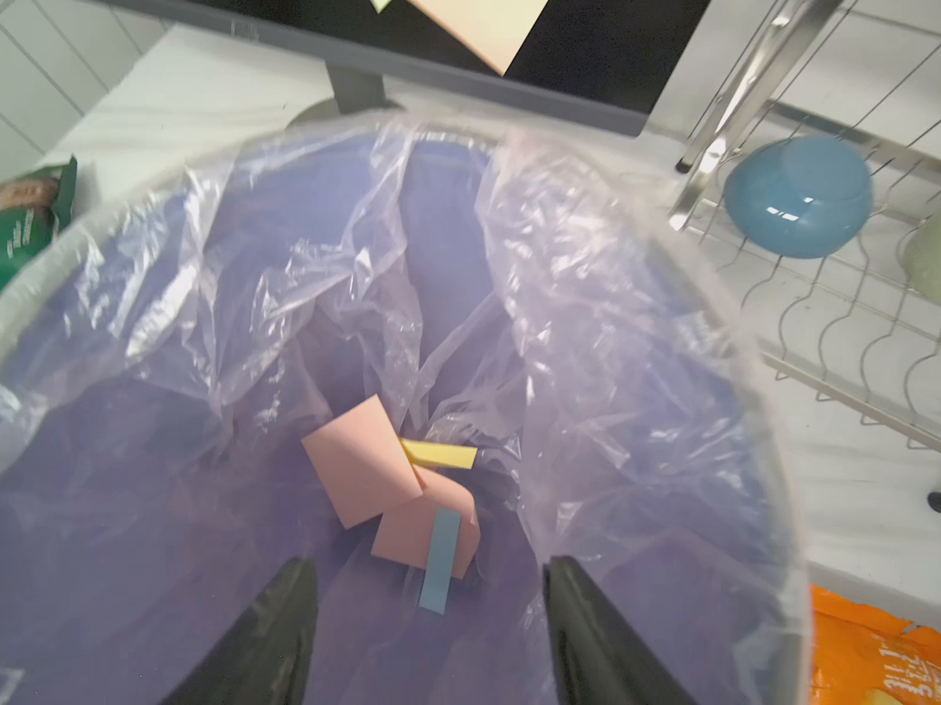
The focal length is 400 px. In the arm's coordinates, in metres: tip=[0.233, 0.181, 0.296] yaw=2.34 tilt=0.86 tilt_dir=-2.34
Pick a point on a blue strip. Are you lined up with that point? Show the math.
Blue strip: pixel (440, 561)
Spot straight below the gripper: (445, 546)
Offset right in the picture ≈ -0.003 m
Offset up in the picture ≈ -0.009 m
Picture right, in the arm's axes = (cos(yaw), sin(yaw)) = (cos(2.34), sin(2.34)) = (-0.696, 0.718)
Picture up, in the arm's axes = (-sin(yaw), cos(yaw)) = (-0.718, -0.696)
Move = offset right × picture right + offset up × picture up = -0.003 × (-0.696, 0.718) + (-0.009) × (-0.718, -0.696) = (0.009, 0.004) m
Target = tip + move = (0.233, 0.181) + (0.009, 0.004) = (0.242, 0.185) m
Length of the move = √(0.009² + 0.004²) = 0.010 m
Lined up (within 0.02 m)? 0.010 < 0.02, so yes
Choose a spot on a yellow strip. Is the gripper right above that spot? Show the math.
Yellow strip: pixel (442, 454)
Spot straight below the gripper: (445, 546)
Offset right in the picture ≈ -0.002 m
Offset up in the picture ≈ 0.057 m
Picture right, in the arm's axes = (cos(yaw), sin(yaw)) = (cos(2.34), sin(2.34)) = (-0.696, 0.718)
Picture up, in the arm's axes = (-sin(yaw), cos(yaw)) = (-0.718, -0.696)
Move = offset right × picture right + offset up × picture up = -0.002 × (-0.696, 0.718) + 0.057 × (-0.718, -0.696) = (-0.040, -0.041) m
Target = tip + move = (0.233, 0.181) + (-0.040, -0.041) = (0.193, 0.140) m
Length of the move = √((-0.040)² + (-0.041)²) = 0.057 m
Lined up (within 0.02 m)? 0.057 ≥ 0.02, so no
